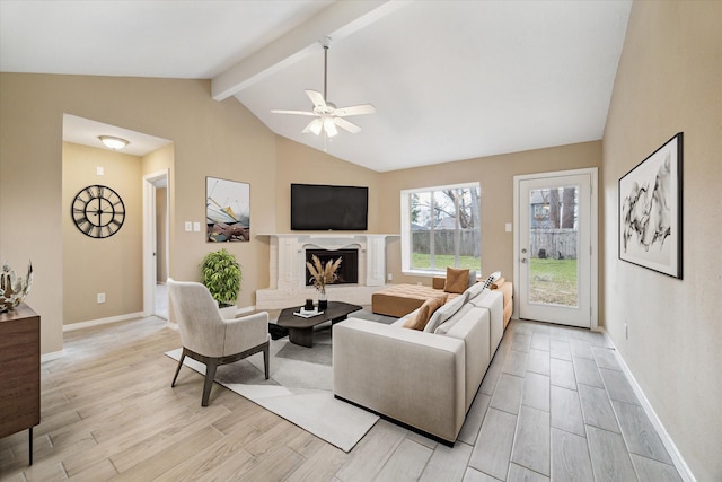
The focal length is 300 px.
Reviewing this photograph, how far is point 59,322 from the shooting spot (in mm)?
3029

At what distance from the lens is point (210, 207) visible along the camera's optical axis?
4230mm

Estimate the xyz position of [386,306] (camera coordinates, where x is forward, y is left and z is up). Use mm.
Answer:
(4367, -374, -965)

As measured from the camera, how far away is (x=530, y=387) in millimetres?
2434

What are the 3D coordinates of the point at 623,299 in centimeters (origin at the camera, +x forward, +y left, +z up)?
(282, -250, -56)

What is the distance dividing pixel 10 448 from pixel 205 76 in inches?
160

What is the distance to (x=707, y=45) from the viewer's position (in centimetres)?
136

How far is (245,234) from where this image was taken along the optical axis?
4.69 meters

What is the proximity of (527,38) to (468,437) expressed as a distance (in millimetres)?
3196

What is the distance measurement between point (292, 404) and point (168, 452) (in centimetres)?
76

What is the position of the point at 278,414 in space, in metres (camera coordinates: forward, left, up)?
(2.04, 0.57, -1.20)

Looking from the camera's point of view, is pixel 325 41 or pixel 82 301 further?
pixel 82 301

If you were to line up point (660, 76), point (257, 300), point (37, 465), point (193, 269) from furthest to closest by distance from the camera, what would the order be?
point (257, 300) > point (193, 269) > point (660, 76) > point (37, 465)

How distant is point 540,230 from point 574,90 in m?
1.84

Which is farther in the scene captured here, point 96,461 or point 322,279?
point 322,279

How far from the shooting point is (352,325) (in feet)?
7.09

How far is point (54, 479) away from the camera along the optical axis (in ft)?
4.98

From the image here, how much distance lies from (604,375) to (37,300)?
5354mm

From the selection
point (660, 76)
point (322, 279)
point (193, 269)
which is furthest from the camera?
point (193, 269)

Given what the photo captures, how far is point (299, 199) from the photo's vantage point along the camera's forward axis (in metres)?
5.28

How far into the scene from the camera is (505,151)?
4.49 metres

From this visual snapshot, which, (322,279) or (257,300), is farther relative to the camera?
(257,300)

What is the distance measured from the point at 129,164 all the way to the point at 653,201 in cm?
597
